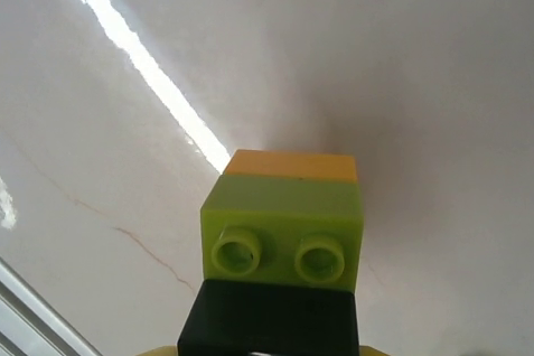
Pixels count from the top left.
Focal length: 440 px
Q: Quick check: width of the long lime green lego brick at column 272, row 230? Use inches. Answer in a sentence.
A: Measured across, the long lime green lego brick at column 272, row 230 comes to 1.3 inches.
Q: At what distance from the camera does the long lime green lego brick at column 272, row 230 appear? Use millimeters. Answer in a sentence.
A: The long lime green lego brick at column 272, row 230 lies at roughly 91 millimeters from the camera.
